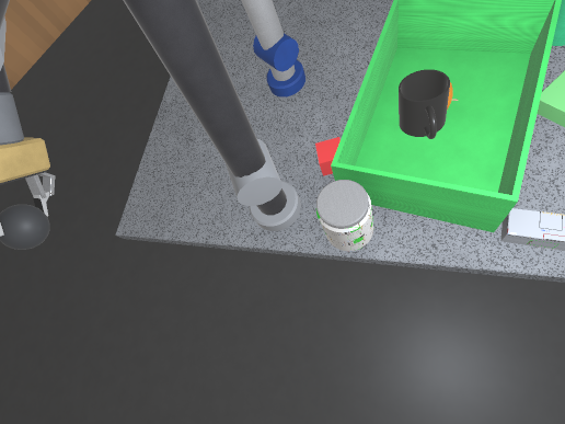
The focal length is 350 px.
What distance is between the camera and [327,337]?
4.090 ft

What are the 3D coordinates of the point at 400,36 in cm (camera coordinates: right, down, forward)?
(24.6, -36.7, 76.0)

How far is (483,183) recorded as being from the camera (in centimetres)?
61.9

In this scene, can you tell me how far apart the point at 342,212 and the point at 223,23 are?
0.742 m

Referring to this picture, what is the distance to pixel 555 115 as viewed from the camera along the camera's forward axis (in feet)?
2.037

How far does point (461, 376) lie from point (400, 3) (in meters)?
1.049

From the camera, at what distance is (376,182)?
0.574 m

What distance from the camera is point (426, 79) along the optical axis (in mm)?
593

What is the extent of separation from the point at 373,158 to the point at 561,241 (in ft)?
1.042

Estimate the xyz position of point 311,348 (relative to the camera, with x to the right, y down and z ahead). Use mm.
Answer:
(103, 491, 1246)

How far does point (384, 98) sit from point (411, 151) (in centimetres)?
14.1

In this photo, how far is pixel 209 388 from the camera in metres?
1.282

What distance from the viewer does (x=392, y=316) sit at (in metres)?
1.221

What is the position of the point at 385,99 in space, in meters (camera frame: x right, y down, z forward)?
(0.212, -0.232, 0.742)

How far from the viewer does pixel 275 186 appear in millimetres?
562

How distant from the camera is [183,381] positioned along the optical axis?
131.7 centimetres
